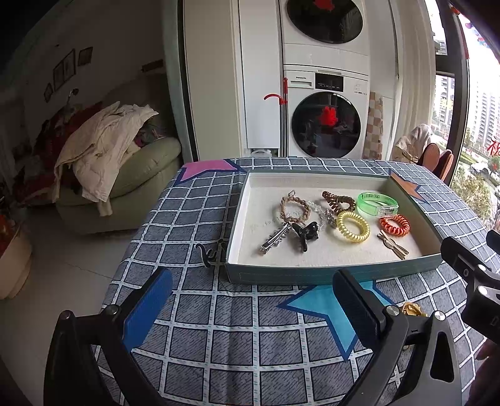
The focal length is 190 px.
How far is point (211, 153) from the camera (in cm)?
106.2
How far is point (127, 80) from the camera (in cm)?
134.8
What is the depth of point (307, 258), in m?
0.216
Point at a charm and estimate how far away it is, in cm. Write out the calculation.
Pixel: (306, 233)
Edges: (299, 237), (318, 229)
Apparent span = sqrt((318 - 299)^2 + (237 - 229)^2) = 21 px
True span ≈ 2.6 cm
Depth = focal length * true span / apparent span = 190 * 2.6 / 21 = 23.5 cm
